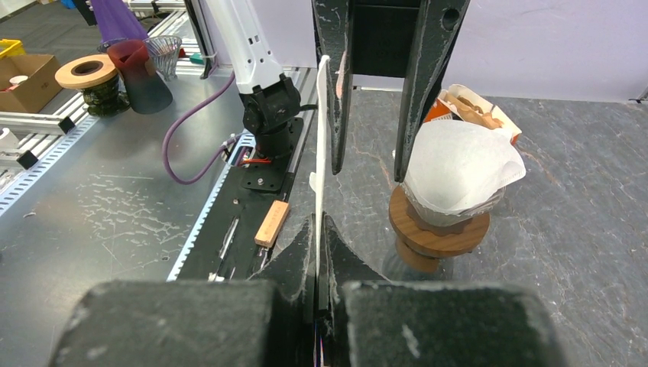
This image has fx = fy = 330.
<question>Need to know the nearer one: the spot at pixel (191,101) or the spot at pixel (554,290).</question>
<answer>the spot at pixel (554,290)</answer>
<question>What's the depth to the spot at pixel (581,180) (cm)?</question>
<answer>53.9 cm</answer>
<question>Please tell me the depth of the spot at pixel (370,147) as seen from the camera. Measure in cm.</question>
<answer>61.7 cm</answer>
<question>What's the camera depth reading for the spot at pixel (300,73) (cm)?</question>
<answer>80.5 cm</answer>
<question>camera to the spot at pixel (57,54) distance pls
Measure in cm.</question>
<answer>273.1 cm</answer>
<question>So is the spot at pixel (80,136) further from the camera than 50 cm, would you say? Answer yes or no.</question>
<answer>yes</answer>
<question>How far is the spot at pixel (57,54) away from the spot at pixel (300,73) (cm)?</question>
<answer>300.2 cm</answer>
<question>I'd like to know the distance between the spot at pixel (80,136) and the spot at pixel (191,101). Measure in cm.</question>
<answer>23.3 cm</answer>
